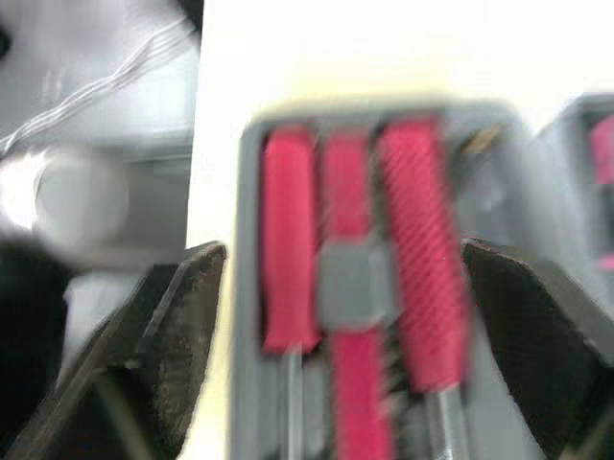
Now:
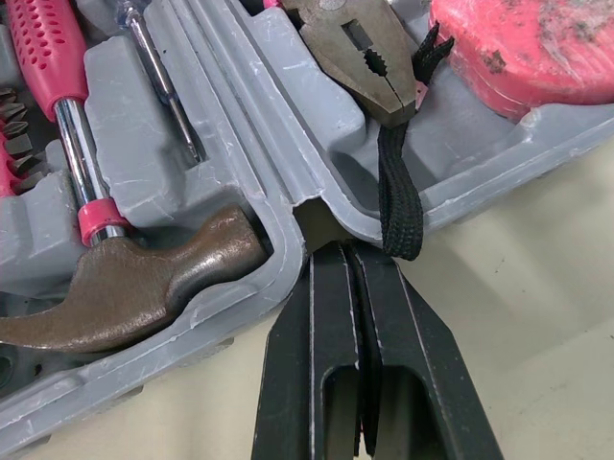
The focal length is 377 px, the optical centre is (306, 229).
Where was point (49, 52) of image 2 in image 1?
[438, 334]
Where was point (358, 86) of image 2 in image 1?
out of view
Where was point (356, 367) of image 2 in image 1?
out of view
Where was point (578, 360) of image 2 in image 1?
out of view
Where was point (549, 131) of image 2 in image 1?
out of view
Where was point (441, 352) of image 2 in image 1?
on the gripper
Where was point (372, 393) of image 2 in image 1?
on the gripper
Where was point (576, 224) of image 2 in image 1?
out of view
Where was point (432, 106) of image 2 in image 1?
out of view
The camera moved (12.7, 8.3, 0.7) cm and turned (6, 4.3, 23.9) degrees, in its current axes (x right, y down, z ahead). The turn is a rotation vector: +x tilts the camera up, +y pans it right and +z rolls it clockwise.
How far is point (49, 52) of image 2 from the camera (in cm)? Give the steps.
Match in image 1: (438, 334)
Lens distortion: small
Corrected for the turn = (438, 334) rotated by (-6, -4.3, -23.9) degrees = (450, 316)
Shift in x = 450 − 49 = 401 px
Pixels from centre = 450 − 306 = 144 px
Depth = (focal length × move right − pixels from centre × move ahead) / shift = (377 × 12.7 − 144 × 0.7) / 401 = (4787.9 − 100.8) / 401 = 4687.1 / 401 = 11.7 cm
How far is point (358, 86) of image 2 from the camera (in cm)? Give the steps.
Match in image 1: out of view, so can't triangulate
Depth by eye ≈ 9.8 cm
